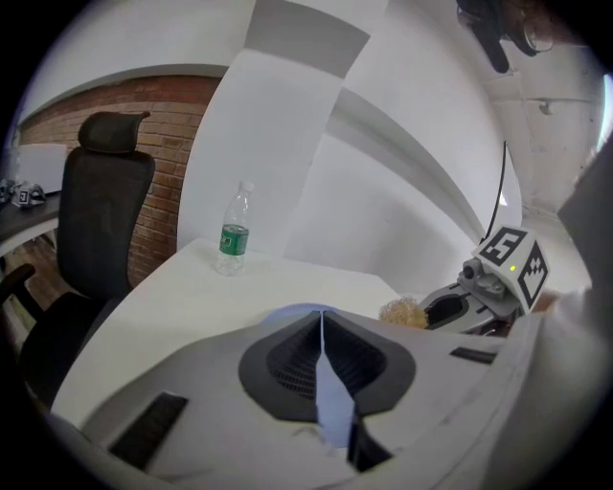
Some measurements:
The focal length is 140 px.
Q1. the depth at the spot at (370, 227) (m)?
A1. About 0.812 metres.

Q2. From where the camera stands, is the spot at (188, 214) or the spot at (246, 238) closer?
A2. The spot at (246, 238).

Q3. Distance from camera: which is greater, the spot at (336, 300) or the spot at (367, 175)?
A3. The spot at (367, 175).

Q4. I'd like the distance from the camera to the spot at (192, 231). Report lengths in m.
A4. About 0.428 metres.

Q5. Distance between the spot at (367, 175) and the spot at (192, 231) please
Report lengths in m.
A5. About 0.835 metres.

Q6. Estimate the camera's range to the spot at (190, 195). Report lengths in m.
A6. About 0.388 metres.

